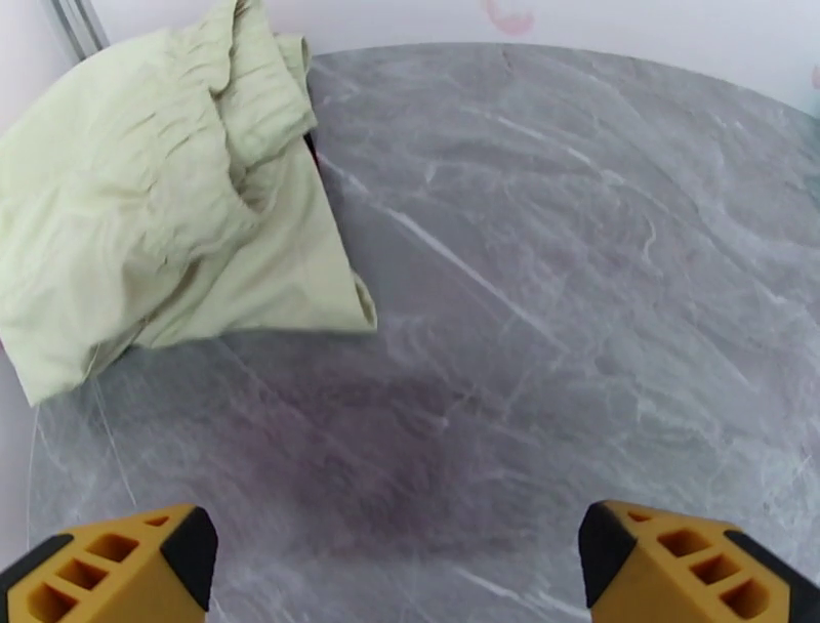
**is the gripper right of the cream garment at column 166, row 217**
Yes.

**Up-down offset from the TCP line to the cream garment, per the wrist camera?**
Target offset 4.9 cm up.

**Along the gripper's forward direction, how far do the fingertips have left to the cream garment?**
10.8 cm from the fingertips.

